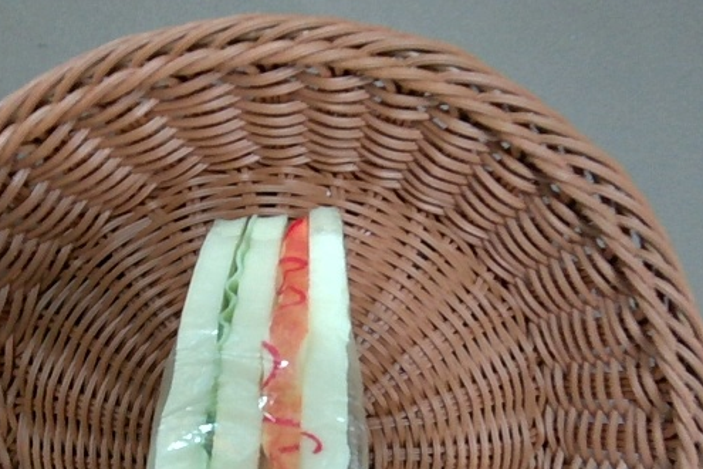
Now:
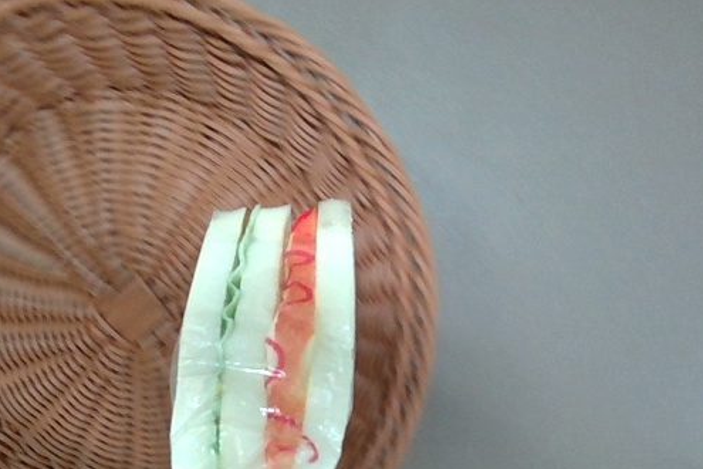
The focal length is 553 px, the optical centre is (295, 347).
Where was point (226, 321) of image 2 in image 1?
moved
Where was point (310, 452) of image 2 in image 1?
moved
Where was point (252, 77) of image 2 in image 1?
[528, 211]
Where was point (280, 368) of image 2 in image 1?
moved
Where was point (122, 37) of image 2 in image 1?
[369, 121]
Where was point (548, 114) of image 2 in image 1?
out of view
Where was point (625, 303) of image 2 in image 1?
out of view
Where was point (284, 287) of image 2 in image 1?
moved
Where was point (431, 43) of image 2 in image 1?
[693, 194]
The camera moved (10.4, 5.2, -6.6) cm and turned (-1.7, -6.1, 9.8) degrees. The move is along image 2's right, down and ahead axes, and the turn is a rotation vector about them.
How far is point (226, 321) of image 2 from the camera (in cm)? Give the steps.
Match in image 1: it moved, so can't triangulate
Depth ≈ 14.7 cm
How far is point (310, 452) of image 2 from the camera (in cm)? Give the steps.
Match in image 1: it moved, so can't triangulate
Depth ≈ 13.4 cm
